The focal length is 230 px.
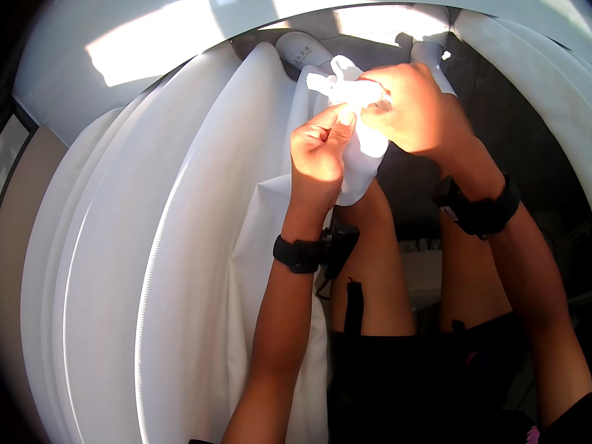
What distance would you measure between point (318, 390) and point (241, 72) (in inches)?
22.57

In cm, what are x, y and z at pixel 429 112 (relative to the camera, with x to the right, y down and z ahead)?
(10.1, -8.6, 13.9)

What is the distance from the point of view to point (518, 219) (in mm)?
127

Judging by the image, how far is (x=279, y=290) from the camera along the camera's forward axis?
242mm

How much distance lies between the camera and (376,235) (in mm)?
358

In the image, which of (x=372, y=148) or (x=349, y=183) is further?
(x=349, y=183)

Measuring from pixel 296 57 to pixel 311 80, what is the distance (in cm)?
38.5

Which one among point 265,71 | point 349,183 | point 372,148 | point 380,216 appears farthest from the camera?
point 265,71

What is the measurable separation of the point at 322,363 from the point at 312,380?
1.31 inches

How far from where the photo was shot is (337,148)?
0.679 feet

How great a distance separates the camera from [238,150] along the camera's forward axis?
1.021 ft

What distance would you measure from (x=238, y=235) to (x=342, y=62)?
0.955ft

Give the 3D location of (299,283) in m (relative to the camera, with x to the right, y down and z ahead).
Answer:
(0.004, 0.067, 0.241)

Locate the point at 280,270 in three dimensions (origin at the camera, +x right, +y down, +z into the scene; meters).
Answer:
(-0.017, 0.052, 0.241)

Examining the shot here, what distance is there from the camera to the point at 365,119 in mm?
187

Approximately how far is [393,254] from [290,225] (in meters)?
0.219

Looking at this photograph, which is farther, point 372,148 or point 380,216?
point 380,216

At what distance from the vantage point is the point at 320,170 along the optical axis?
0.680ft

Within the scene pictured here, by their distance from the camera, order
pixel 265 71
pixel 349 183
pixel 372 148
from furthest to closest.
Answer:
1. pixel 265 71
2. pixel 349 183
3. pixel 372 148

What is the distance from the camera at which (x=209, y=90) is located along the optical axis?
407 mm

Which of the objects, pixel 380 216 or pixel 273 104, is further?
pixel 273 104

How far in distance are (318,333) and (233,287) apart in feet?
0.483

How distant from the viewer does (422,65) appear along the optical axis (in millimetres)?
139
